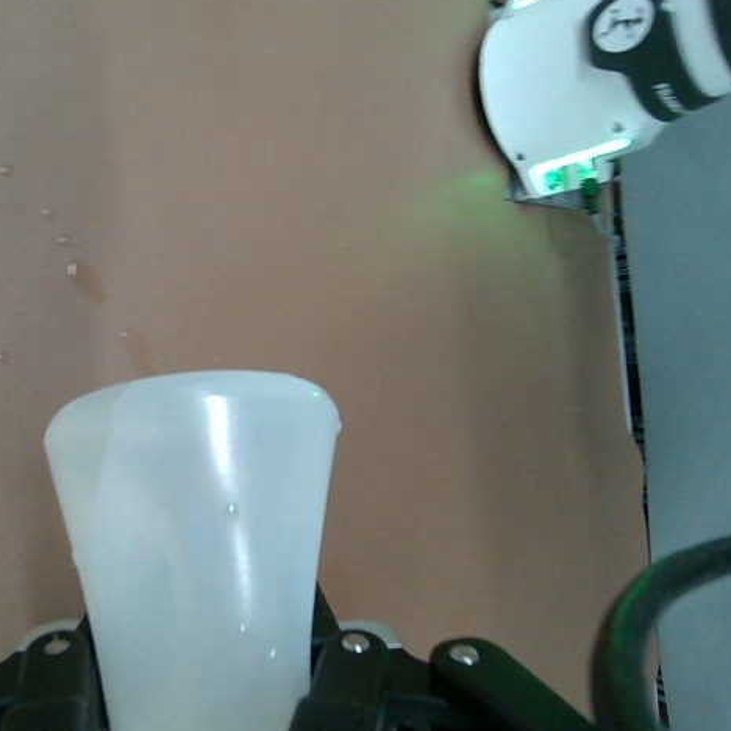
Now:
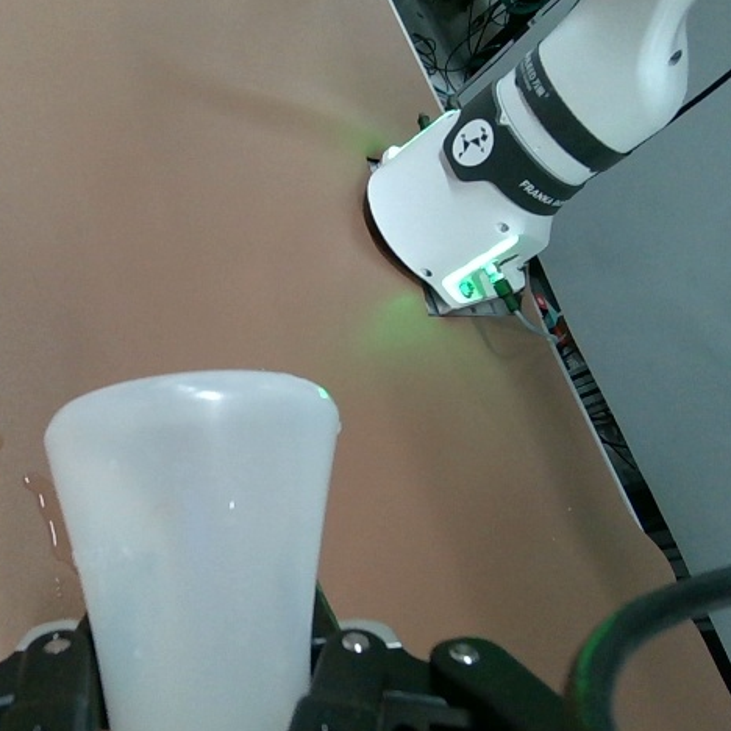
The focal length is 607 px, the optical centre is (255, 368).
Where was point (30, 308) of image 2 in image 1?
[134, 156]
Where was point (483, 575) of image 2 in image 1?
[489, 458]
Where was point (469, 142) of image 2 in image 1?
[618, 22]
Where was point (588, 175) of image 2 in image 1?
[730, 88]
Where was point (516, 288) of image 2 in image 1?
[601, 182]
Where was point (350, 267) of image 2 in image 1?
[443, 138]
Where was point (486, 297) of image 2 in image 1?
[567, 189]
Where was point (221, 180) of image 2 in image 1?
[333, 16]
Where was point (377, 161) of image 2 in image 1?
[500, 5]
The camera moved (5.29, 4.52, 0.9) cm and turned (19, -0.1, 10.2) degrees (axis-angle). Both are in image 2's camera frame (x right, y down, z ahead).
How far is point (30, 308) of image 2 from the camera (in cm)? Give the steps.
In image 1: (134, 156)
Lens distortion: small
With the camera's turn undone = (134, 156) rotated by (-19, 0.1, -10.2) degrees = (125, 387)
Parallax in x = 125 - 30 = 95 px
Pixels from centre = 125 - 255 = -130 px
Depth = (focal length * move right - pixels from centre * move ahead) / parallax = (607 * 5.29 - (-130) * 0.9) / 95 = (3211.03 - (-117)) / 95 = 3328.03 / 95 = 35.0 cm
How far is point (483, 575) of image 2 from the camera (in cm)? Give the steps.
In image 1: (489, 458)
Lens distortion: small
With the camera's turn undone = (489, 458) rotated by (-19, 0.1, -10.2) degrees = (546, 632)
Parallax in x = 546 - 483 = 63 px
Pixels from centre = 546 - 255 = 291 px
Depth = (focal length * move right - pixels from centre * move ahead) / parallax = (607 * 5.29 - 291 * 0.9) / 63 = (3211.03 - 261.9) / 63 = 2949.13 / 63 = 46.8 cm
